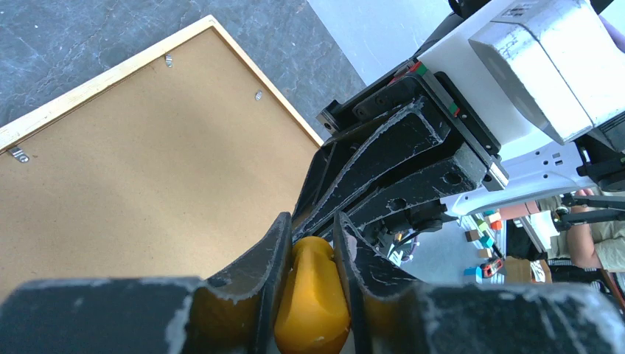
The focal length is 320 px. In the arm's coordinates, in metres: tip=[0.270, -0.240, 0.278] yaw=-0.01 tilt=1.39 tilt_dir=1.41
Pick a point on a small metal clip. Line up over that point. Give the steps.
Small metal clip: pixel (16, 151)
Going straight down, the gripper lands at: (152, 280)
Error right in the image ≈ -0.137 m
Error up in the image ≈ 0.099 m
Image right, in the arm's axes = (cos(yaw), sin(yaw)) = (cos(-0.01), sin(-0.01)) = (1.000, -0.010)
Image up, in the arm's axes = (-sin(yaw), cos(yaw)) = (0.010, 1.000)
Move = error right · image right + error up · image up = -0.137 · (1.000, -0.010) + 0.099 · (0.010, 1.000) = (-0.136, 0.100) m
New position = tip + move = (0.270, -0.240) + (-0.136, 0.100) = (0.134, -0.140) m
Distance to move = √((-0.136)² + 0.100²) = 0.169 m
Already lined up (within 0.02 m)? 0.169 ≥ 0.02, so no
